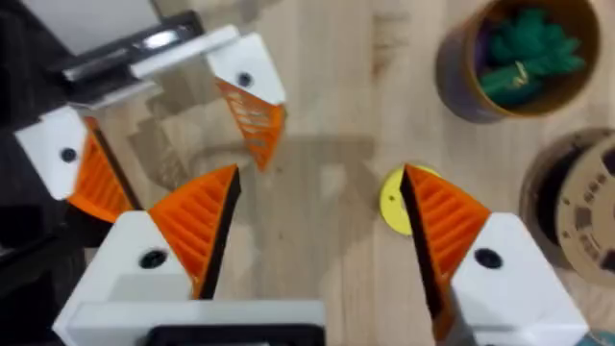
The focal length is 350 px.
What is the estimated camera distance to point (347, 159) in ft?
1.46

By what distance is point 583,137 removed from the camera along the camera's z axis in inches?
18.42

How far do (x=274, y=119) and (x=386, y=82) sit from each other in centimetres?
22.1

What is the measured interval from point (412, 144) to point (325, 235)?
16.2cm

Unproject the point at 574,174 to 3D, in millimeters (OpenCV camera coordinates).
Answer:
(302, 8, 403)

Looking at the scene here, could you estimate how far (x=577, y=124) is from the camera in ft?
1.53

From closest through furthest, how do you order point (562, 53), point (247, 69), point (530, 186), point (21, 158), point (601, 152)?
point (247, 69), point (562, 53), point (601, 152), point (530, 186), point (21, 158)

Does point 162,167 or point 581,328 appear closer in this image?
point 581,328

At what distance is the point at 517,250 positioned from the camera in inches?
5.00

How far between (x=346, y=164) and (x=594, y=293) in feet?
1.33

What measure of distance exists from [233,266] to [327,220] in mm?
132

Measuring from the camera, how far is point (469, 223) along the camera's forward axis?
0.478 ft

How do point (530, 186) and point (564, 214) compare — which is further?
point (530, 186)

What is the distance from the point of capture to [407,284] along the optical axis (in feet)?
1.54

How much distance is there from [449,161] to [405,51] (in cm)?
15.2

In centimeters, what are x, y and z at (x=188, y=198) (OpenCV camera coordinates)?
(-5.6, 1.4, 15.9)

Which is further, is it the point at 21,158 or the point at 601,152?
the point at 21,158

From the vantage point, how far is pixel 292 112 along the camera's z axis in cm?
43.1

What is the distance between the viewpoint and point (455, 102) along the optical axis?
427 mm

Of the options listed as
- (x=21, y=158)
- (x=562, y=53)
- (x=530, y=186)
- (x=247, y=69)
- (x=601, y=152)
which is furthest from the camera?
(x=21, y=158)

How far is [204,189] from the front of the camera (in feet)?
0.54

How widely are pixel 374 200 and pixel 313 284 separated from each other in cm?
13.6

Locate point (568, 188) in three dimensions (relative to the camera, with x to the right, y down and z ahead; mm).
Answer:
(296, 24, 405)
